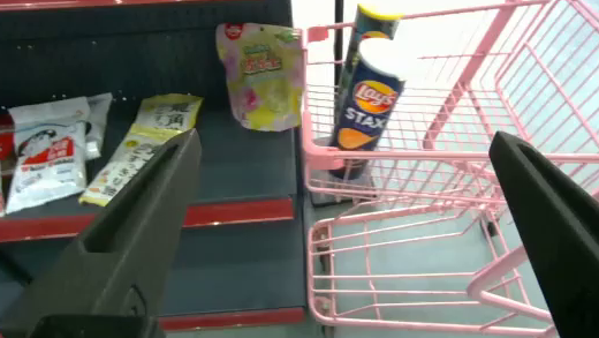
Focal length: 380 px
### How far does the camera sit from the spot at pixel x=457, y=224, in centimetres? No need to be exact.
It's 120 centimetres away.

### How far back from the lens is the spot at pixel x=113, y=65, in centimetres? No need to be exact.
The camera is 79 centimetres from the spot at pixel x=113, y=65.

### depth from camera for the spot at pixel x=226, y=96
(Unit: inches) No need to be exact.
It's roughly 34 inches from the lens.

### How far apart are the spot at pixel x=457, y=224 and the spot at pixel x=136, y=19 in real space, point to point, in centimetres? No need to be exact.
approx 106 centimetres

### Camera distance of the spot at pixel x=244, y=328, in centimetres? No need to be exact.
Roughly 103 centimetres.

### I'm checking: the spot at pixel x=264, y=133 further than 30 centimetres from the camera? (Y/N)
Y

